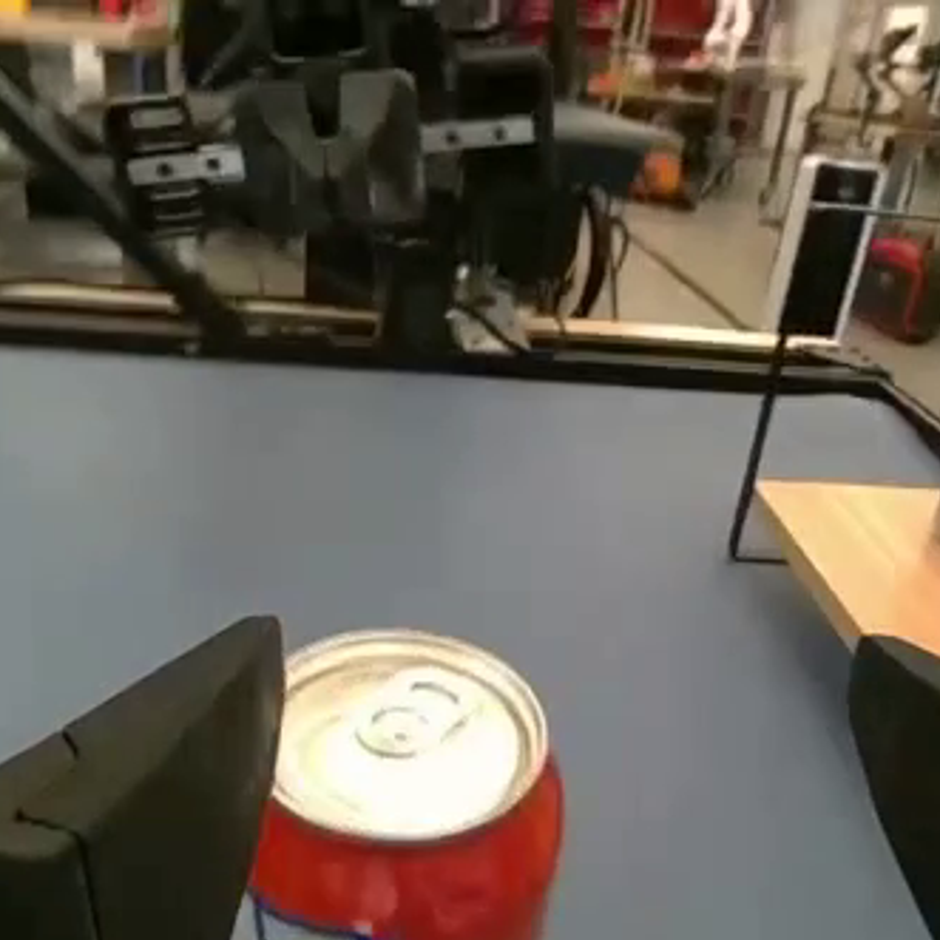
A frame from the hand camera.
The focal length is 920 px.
Operator: To center the can at (401, 824) on the gripper's axis, what sideways and vertical motion is required?
Robot: left by 1.0 in, down by 1.6 in
Operator: Project the fingertip-to-can at (401, 824) vector onto the approach axis: how long is it?
Robot: approximately 0.9 in
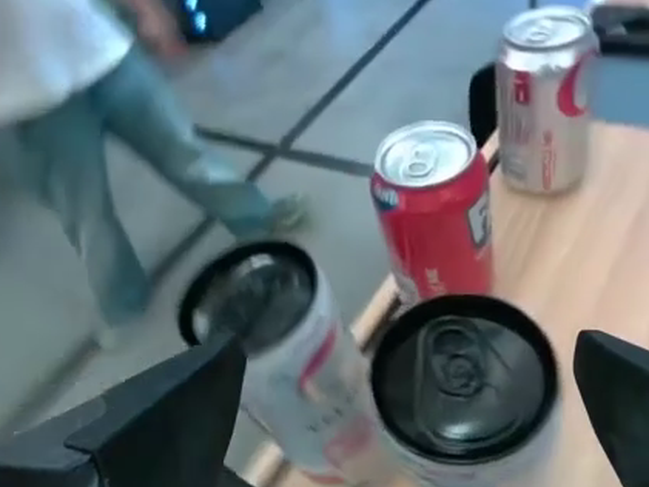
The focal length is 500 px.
Operator: To center the upright can at (460, 395) on the gripper's axis, what sideways and vertical motion is required?
Robot: right by 0.7 in, down by 1.0 in
Operator: Project the fingertip-to-upright can at (460, 395) vector onto the approach axis: how long is it?
Robot: approximately 0.9 in
